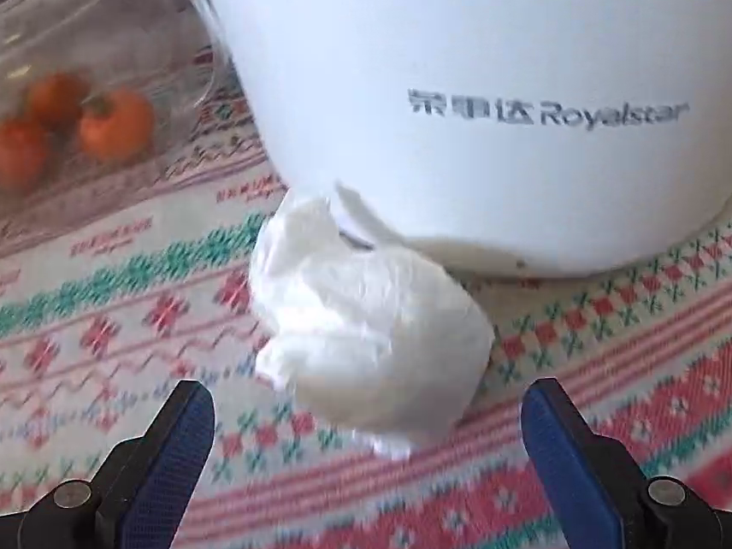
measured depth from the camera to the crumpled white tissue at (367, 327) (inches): 4.6
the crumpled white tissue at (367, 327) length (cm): 7.2
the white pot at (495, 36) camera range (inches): 3.8
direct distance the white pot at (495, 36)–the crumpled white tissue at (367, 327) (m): 0.068
